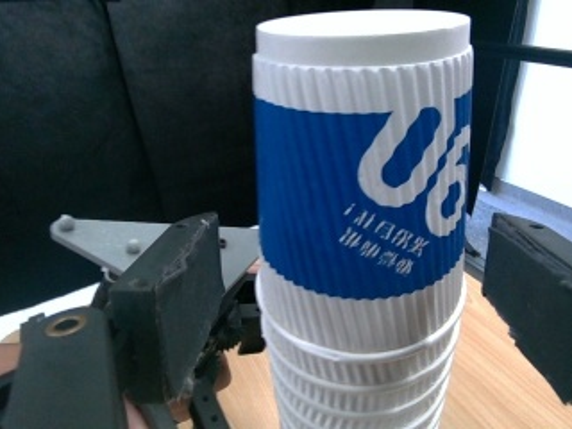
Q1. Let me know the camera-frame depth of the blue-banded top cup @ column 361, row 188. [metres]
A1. 0.094 m.

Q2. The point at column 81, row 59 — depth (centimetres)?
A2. 106.8 cm.

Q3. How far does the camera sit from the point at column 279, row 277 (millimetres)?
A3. 118 mm.

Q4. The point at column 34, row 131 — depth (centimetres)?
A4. 107.3 cm.

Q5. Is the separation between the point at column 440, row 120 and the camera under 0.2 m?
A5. Yes.

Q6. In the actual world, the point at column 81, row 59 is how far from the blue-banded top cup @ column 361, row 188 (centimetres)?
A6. 119.2 cm.

